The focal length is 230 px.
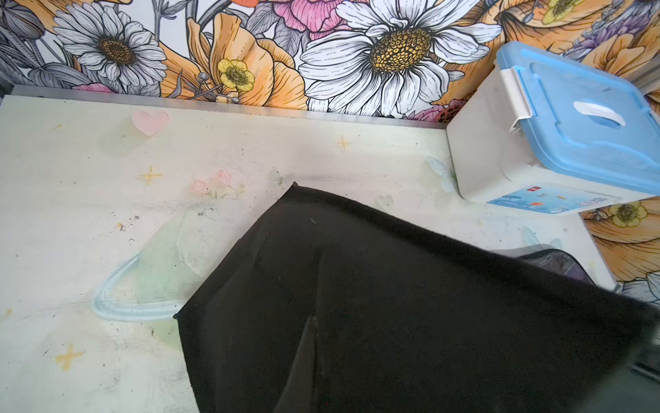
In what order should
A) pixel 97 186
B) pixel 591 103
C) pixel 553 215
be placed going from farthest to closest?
pixel 553 215 > pixel 591 103 > pixel 97 186

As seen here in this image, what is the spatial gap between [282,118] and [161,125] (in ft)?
0.67

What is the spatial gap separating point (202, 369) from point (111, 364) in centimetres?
11.0

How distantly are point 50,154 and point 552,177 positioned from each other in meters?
0.74

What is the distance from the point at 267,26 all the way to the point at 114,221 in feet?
1.11

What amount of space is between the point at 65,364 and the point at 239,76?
0.43m

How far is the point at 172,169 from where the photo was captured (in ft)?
1.19

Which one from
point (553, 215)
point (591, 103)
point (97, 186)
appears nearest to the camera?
point (97, 186)

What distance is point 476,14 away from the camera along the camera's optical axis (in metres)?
0.37

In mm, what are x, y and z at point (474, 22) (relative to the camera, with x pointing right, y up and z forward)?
(252, 274, 382)

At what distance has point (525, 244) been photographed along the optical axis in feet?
1.60

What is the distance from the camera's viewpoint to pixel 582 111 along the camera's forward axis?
0.38m

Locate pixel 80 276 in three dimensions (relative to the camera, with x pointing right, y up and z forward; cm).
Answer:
(-29.8, -8.8, 28.4)

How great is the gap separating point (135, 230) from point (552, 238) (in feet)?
2.60

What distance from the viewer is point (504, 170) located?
1.277ft

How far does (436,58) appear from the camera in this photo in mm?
432

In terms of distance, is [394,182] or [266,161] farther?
[394,182]

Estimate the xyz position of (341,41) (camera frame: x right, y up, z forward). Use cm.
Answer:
(3.1, 24.5, 38.3)

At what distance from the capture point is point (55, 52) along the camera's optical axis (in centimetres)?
33.9

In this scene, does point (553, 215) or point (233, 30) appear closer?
point (233, 30)

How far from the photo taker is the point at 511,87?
36.5cm

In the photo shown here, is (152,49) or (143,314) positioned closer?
(143,314)

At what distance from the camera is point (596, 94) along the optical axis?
0.41m
